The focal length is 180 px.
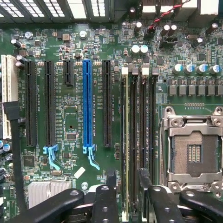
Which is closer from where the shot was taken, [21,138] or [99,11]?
[99,11]

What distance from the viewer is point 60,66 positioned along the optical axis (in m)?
0.198

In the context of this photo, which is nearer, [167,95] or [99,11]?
[99,11]

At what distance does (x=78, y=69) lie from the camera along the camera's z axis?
0.651ft

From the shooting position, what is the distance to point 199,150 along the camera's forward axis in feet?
0.647

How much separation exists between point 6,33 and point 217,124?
246 millimetres

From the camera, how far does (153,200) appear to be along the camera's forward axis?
0.091m

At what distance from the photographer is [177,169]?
0.196 m

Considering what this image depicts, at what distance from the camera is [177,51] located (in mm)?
197

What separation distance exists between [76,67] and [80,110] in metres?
0.047

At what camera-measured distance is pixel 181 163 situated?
0.196 meters

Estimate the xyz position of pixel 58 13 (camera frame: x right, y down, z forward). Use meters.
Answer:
(-0.052, -0.096, 0.180)

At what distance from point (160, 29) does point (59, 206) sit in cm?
19.0

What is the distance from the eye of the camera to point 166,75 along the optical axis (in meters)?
0.198

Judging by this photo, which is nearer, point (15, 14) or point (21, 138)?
point (15, 14)

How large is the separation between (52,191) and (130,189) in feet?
0.274

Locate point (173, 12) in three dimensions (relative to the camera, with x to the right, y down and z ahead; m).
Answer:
(0.063, -0.101, 0.185)
